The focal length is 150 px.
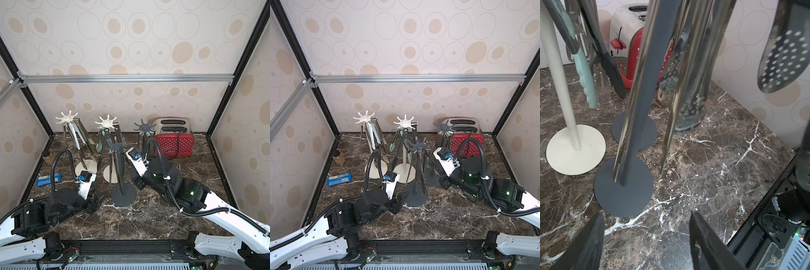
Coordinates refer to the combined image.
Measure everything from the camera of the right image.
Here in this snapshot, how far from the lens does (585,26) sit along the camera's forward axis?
6.63 inches

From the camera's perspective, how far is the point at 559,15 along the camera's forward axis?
135 millimetres

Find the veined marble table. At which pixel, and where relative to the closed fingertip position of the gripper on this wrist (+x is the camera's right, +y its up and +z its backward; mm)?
(712, 152), offset (127, 1, -403)

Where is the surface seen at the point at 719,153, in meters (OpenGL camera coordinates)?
(0.131, -0.053, -0.504)

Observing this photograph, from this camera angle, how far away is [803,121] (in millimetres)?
648

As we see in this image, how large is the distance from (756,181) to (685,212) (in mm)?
248

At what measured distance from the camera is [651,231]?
31.5 centimetres

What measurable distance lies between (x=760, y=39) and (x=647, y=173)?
0.629m

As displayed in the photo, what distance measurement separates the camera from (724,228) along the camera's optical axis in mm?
378

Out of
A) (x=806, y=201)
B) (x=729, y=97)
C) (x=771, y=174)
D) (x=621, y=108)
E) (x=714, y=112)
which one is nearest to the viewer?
(x=806, y=201)

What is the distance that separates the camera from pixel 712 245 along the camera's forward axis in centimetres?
7.2

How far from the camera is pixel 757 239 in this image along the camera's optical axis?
39.3 centimetres

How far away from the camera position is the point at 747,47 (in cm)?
67.4

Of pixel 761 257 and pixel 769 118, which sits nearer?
pixel 761 257

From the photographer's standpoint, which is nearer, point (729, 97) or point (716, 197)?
point (716, 197)

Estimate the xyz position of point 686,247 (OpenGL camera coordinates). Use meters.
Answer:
(0.021, -0.219, -0.325)

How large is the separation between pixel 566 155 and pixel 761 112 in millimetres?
755

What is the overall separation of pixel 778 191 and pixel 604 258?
476 mm
